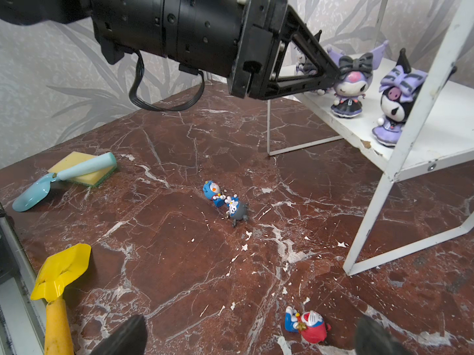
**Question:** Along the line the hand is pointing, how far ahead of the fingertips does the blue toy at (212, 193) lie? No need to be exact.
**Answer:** 0.29 m.

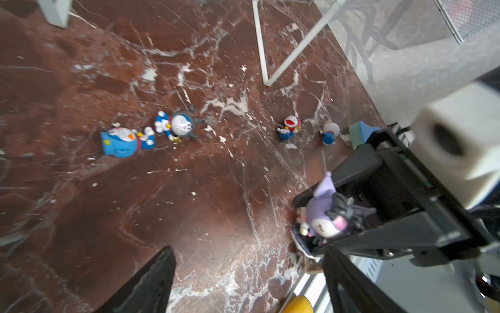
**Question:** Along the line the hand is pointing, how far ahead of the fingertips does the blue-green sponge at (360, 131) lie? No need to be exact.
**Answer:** 0.32 m.

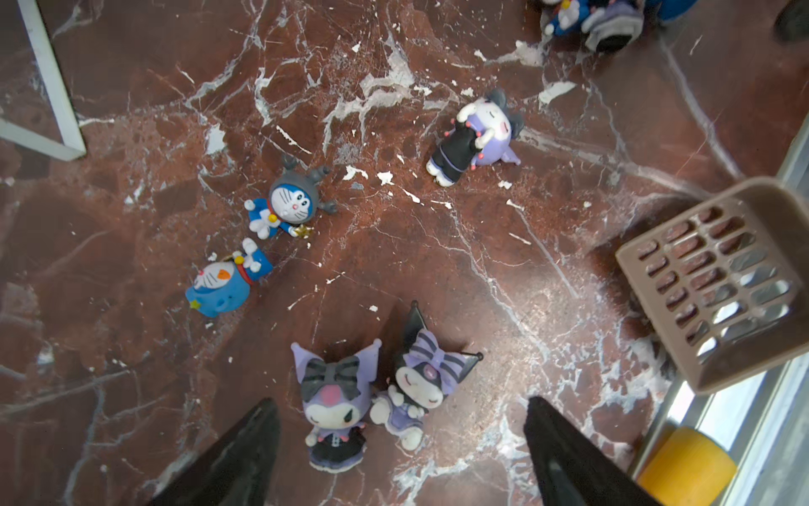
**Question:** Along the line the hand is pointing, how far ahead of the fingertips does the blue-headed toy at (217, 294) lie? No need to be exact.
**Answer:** 0.07 m.

